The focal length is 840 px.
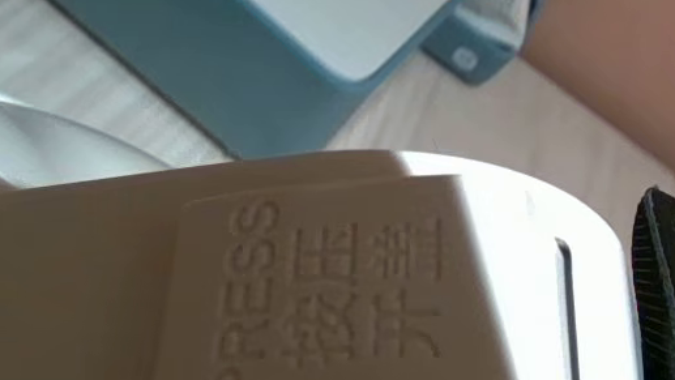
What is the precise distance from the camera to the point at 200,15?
333mm

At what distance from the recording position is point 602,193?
1.490 feet

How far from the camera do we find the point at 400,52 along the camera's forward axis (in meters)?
0.333

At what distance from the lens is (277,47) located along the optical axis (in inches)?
12.53

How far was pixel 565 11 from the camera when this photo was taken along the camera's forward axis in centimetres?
47.0

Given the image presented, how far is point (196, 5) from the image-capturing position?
0.332m

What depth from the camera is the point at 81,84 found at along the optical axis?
0.373m
